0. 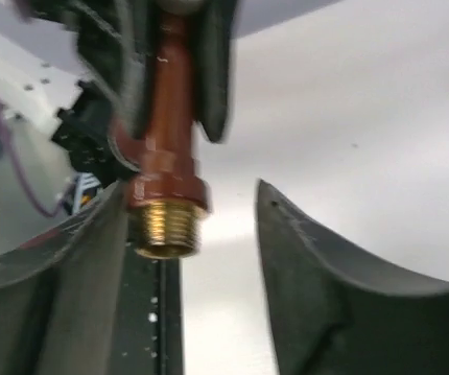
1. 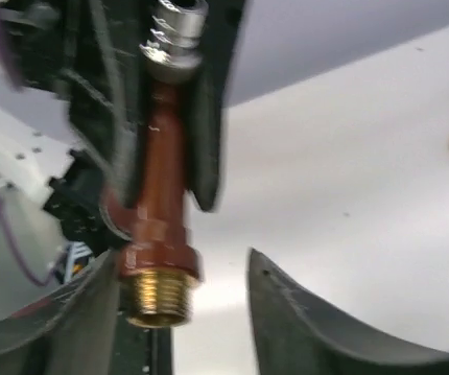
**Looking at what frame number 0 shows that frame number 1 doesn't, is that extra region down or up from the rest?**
Down.

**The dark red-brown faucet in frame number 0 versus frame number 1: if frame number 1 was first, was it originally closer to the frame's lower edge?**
Yes.

